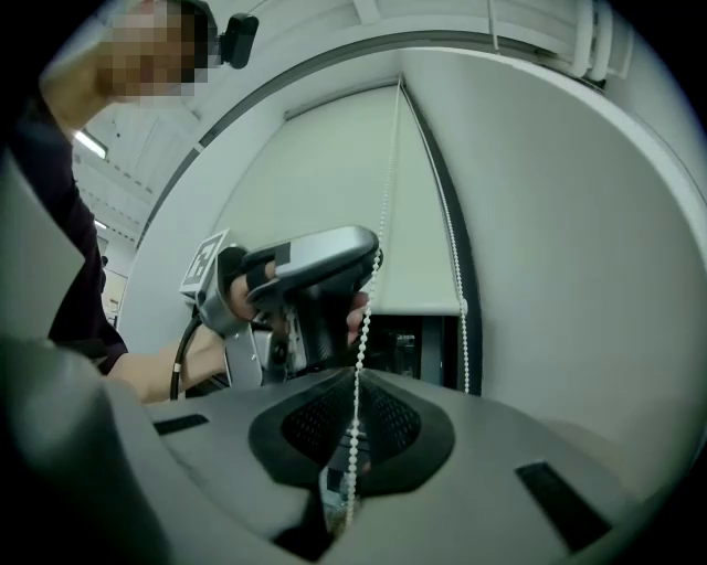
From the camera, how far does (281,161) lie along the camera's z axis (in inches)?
20.48

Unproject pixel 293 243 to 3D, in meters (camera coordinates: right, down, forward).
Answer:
(-0.049, -0.032, 0.123)

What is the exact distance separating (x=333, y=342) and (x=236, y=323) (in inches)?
3.50

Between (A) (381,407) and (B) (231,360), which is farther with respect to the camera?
(B) (231,360)

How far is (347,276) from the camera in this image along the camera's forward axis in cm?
15.8

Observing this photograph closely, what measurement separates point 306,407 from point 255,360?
71 millimetres

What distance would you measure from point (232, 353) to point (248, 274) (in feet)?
0.23

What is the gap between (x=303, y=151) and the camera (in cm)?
49.9

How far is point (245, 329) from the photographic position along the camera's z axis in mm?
116

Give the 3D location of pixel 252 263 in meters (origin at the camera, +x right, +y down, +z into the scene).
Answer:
(-0.090, -0.018, 0.131)

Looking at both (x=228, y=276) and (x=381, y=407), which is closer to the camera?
(x=381, y=407)

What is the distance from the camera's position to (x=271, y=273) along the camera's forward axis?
0.13 meters

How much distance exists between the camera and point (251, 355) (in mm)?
110

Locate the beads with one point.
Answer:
(381,233)

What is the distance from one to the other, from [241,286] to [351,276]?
10.1cm

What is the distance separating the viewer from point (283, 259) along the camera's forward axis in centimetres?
12.2

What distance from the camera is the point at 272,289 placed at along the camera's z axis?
0.13m
